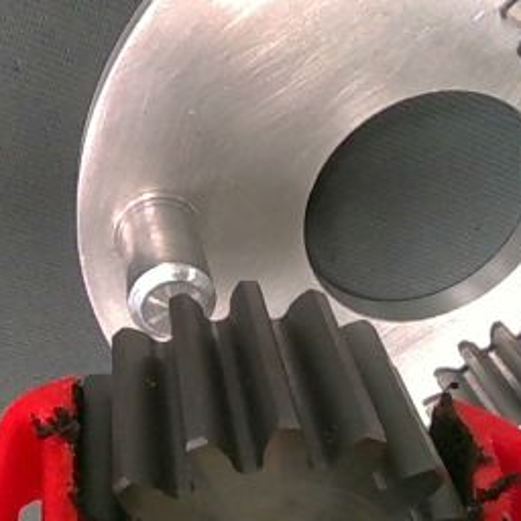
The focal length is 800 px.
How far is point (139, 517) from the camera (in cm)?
7.8
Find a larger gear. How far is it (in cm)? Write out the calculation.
Location: (261, 446)
Edge pixels: (92, 517), (437, 457)
Apparent size = sqrt((437 - 92)^2 + (517 - 457)^2) = 350 px
True size: about 3.5 cm
Depth = focal length * true size / apparent size = 800 * 3.5 / 350 = 8.0 cm
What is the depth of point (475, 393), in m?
0.17
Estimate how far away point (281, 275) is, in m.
0.16
